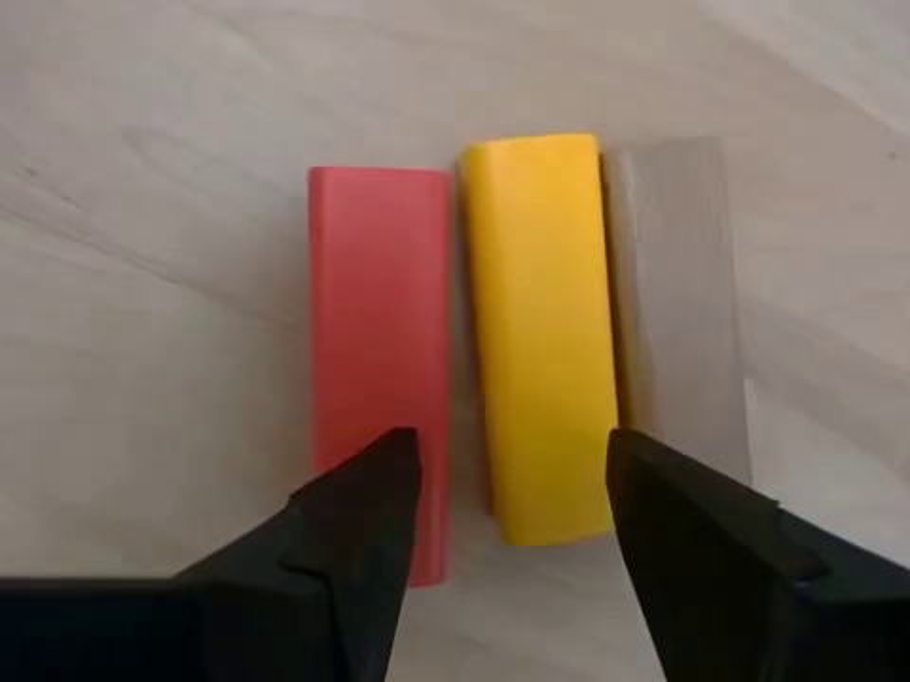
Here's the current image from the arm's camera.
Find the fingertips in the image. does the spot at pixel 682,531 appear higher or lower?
lower
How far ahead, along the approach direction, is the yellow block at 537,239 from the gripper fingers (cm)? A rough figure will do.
about 1 cm
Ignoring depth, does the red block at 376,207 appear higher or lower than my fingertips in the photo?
higher
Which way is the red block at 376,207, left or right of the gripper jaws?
left
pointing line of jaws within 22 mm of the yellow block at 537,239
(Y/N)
N
